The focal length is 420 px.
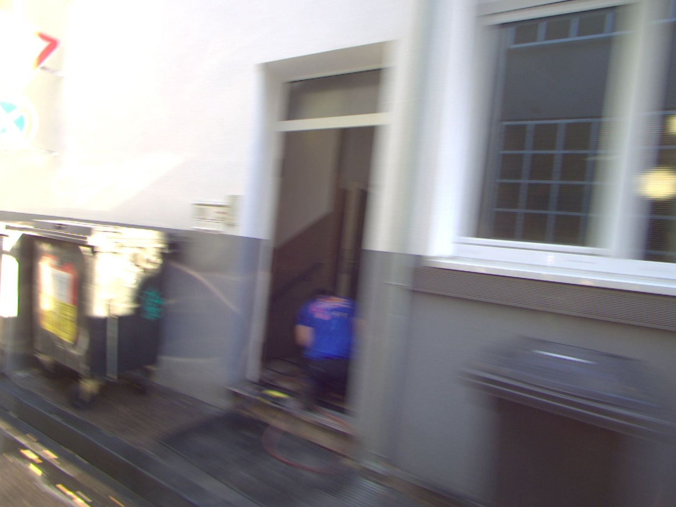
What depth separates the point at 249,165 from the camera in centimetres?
335

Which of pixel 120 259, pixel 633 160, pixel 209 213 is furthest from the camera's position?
pixel 209 213

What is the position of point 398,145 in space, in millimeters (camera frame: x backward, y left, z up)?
(-2740, -392, 671)

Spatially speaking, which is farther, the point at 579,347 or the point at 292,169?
the point at 292,169

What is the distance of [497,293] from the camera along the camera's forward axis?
235 cm

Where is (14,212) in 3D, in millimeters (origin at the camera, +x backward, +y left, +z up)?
(-5262, 4147, 504)

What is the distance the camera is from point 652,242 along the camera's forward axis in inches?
88.8

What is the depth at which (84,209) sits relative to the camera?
4.50 metres

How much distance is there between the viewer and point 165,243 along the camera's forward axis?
335 centimetres

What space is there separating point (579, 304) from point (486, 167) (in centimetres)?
96

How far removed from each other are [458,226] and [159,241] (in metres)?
2.30

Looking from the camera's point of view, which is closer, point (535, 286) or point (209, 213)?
point (535, 286)

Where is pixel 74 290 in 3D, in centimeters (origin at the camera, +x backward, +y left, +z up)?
(-309, 198, -27)

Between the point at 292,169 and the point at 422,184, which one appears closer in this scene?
the point at 422,184

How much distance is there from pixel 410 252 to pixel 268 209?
4.80 feet

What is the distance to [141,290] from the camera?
128 inches

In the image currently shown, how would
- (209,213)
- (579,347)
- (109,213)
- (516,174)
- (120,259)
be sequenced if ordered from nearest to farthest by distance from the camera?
(579,347), (516,174), (120,259), (209,213), (109,213)

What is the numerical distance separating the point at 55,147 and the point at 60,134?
151 millimetres

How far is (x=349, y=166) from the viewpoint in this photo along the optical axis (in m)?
5.95

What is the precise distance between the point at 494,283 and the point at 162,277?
2.55 m

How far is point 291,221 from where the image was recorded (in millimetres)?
5117

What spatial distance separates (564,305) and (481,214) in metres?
0.76

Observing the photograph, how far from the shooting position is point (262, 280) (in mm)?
3538
